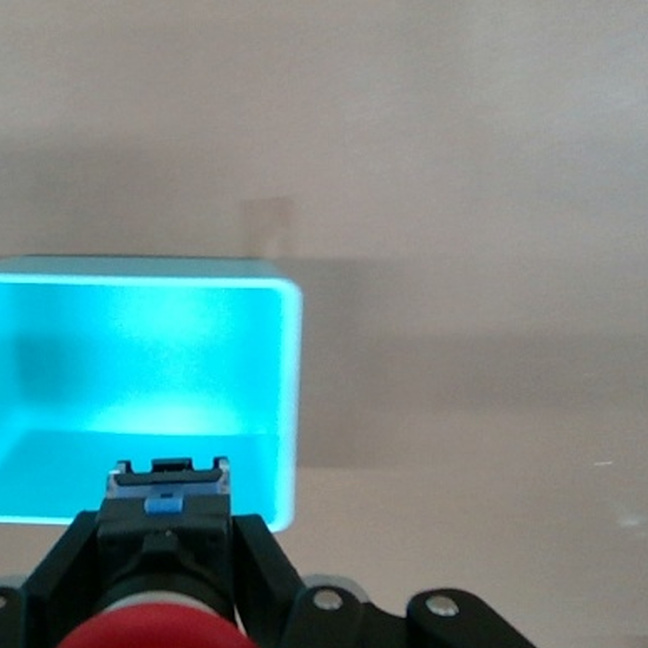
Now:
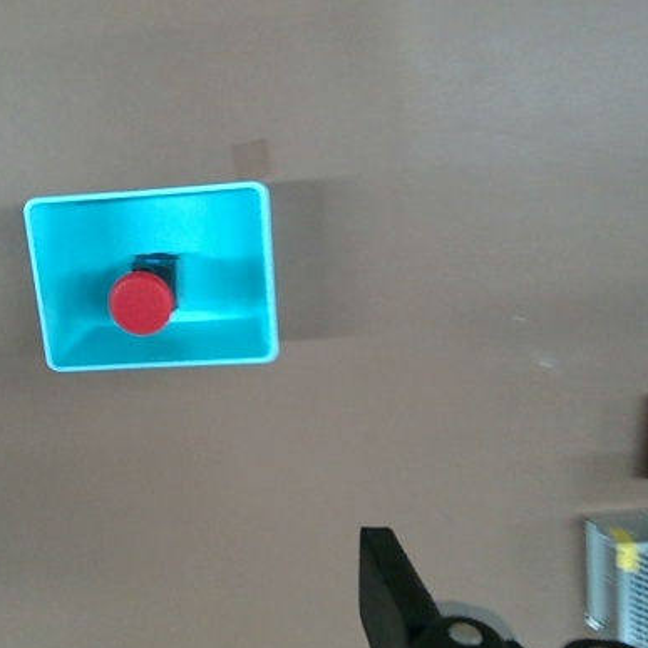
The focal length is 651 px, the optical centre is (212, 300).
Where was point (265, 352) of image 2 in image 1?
[274, 517]
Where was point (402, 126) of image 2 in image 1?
[479, 198]
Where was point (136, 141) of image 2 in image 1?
[103, 185]
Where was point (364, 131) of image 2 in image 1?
[425, 200]
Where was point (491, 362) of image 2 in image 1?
[557, 514]
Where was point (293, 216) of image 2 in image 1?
[316, 307]
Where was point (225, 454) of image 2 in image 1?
hidden
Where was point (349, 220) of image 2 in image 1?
[391, 318]
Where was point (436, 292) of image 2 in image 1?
[497, 420]
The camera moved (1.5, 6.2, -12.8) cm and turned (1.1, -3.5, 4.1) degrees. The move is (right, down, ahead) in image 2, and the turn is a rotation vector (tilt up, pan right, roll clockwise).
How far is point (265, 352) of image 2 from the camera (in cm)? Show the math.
Match in image 1: (274, 517)
Lens distortion: small
With the camera's turn undone = (274, 517) rotated by (-1.1, 3.5, -4.1) degrees = (331, 526)
Disparity in y = 526 - 352 = 174 px
Pixels from centre = 526 - 300 = 226 px
Depth = (focal length * move down - pixels from centre * move ahead) / disparity = (651 * 6.2 - 226 * (-12.8)) / 174 = (4036.2 - (-2892.8)) / 174 = 6929 / 174 = 39.8 cm
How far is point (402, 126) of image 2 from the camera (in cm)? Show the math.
Match in image 1: (479, 198)
Lens distortion: small
With the camera's turn undone = (479, 198) rotated by (-1.1, 3.5, -4.1) degrees = (518, 187)
Disparity in x = 518 - 402 = 116 px
Pixels from centre = 518 - 212 = 306 px
Depth = (focal length * move right - pixels from centre * move ahead) / disparity = (651 * 1.5 - 306 * (-12.8)) / 116 = (976.5 - (-3916.8)) / 116 = 4893.3 / 116 = 42.2 cm
